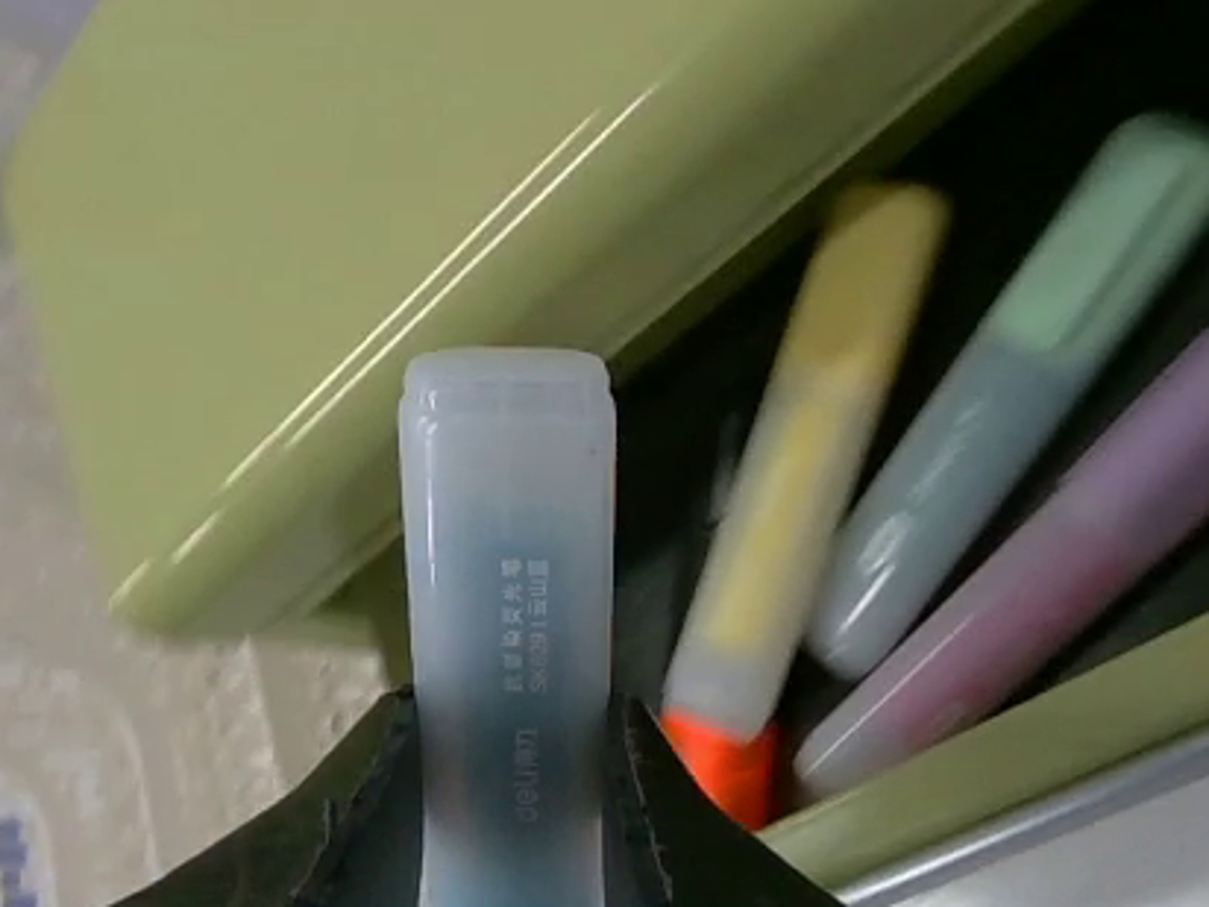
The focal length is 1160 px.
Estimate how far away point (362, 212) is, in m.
0.205
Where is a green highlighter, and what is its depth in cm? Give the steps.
Location: (1160, 177)
Endpoints: (813, 649), (1198, 127)
Apparent size = √((1198 − 813)² + (649 − 127)²) = 649 px
Physical size ≈ 11.8 cm
Distance = focal length × physical size ÷ apparent size = 1160 × 11.8 ÷ 649 = 21.1 cm
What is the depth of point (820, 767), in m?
0.229
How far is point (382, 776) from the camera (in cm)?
11.3
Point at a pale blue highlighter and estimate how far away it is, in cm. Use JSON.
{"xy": [509, 427], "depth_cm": 12.0}
